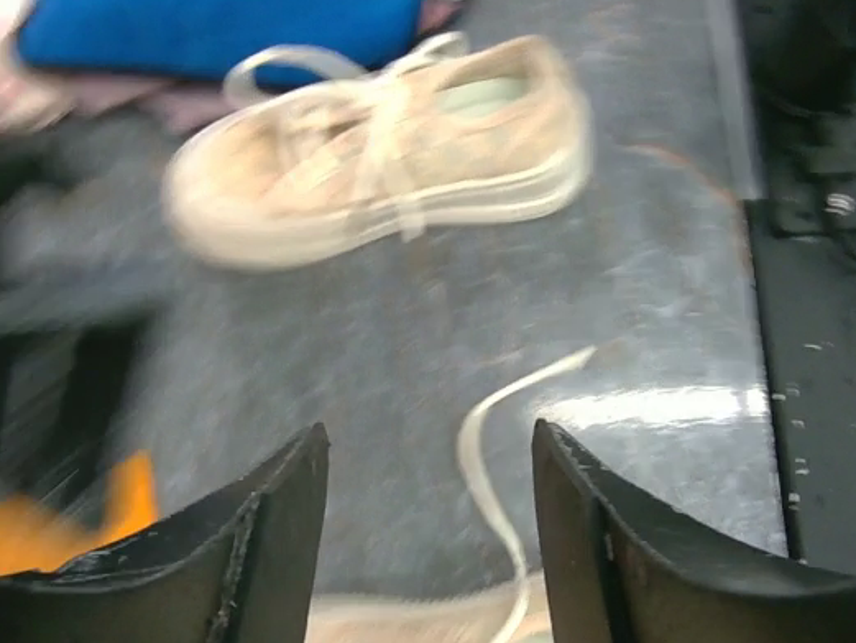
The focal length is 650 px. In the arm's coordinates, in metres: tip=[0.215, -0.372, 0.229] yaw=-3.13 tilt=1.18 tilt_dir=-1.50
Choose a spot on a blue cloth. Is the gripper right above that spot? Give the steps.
Blue cloth: at (216, 9)
Going straight down, the gripper lands at: (498, 504)
Gap right in the image ≈ -0.159 m
Gap up in the image ≈ 0.297 m
Image right, in the arm's axes = (cos(yaw), sin(yaw)) = (cos(-3.13), sin(-3.13)) = (-1.000, -0.012)
Image up, in the arm's axes = (-sin(yaw), cos(yaw)) = (0.012, -1.000)
Move = gap right × image right + gap up × image up = -0.159 × (-1.000, -0.012) + 0.297 × (0.012, -1.000) = (0.163, -0.295) m
New position = tip + move = (0.215, -0.372) + (0.163, -0.295) = (0.378, -0.667) m
Distance to move = √(0.163² + (-0.295)²) = 0.337 m
Lined up (within 0.02 m)? 0.337 ≥ 0.02, so no
